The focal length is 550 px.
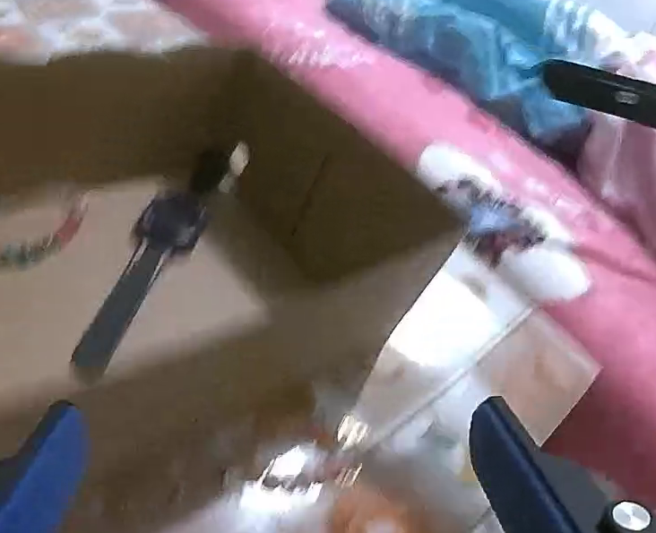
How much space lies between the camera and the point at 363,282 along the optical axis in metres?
0.24

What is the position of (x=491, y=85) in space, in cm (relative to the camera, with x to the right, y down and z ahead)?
(25.7, -27.8, 79.6)

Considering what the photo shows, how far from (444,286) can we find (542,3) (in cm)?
69.9

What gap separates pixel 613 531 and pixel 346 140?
32.2 cm

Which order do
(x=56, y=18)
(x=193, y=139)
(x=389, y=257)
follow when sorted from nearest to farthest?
(x=389, y=257)
(x=193, y=139)
(x=56, y=18)

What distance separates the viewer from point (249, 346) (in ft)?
0.68

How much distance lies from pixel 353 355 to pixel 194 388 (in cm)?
15.8

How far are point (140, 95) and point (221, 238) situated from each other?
120mm

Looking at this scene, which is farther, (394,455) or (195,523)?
(394,455)

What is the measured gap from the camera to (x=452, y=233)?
0.997ft

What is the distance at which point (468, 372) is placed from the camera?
39.2 centimetres

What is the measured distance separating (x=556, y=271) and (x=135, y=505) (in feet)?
1.43

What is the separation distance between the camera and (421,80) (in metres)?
0.81

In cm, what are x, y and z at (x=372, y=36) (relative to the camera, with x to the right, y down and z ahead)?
(7.9, -38.2, 85.8)

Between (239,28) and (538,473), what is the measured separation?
2.452ft

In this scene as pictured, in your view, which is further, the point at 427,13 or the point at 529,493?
the point at 427,13

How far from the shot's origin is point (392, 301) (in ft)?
1.02

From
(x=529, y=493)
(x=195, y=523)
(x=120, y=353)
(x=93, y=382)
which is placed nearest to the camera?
(x=529, y=493)

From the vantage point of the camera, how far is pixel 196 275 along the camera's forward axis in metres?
0.36

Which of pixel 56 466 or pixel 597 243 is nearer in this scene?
pixel 56 466

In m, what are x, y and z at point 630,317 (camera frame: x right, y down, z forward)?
(0.316, 0.053, 0.510)

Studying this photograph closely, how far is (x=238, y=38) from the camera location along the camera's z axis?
0.71 meters

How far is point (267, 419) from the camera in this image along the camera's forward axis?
0.30 metres
